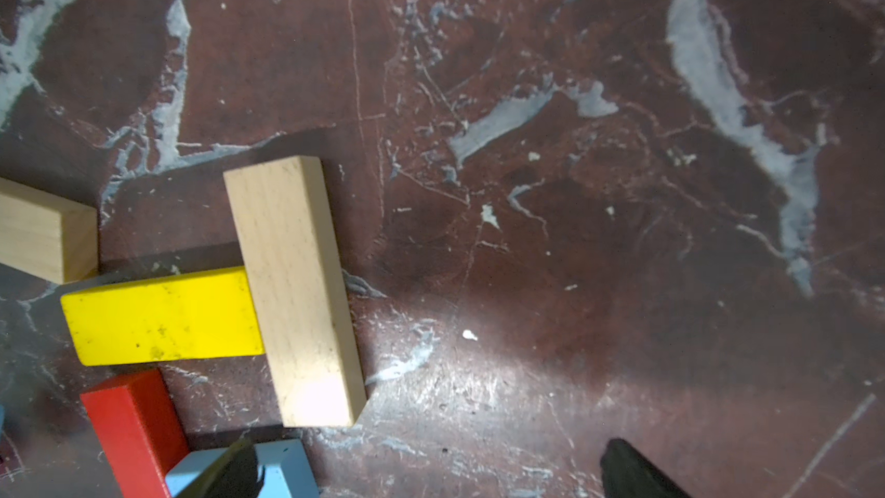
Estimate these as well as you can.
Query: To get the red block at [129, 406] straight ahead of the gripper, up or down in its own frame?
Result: Down.
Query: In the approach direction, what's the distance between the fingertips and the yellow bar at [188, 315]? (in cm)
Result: ~4.6 cm.
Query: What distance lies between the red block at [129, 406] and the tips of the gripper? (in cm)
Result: ~13.8 cm.
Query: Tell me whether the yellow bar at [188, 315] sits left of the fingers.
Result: Yes.
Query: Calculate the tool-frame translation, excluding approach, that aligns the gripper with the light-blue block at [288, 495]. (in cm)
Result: 5.6 cm left and 5.3 cm down.
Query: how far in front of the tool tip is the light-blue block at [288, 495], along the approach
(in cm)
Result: ~2.2 cm.
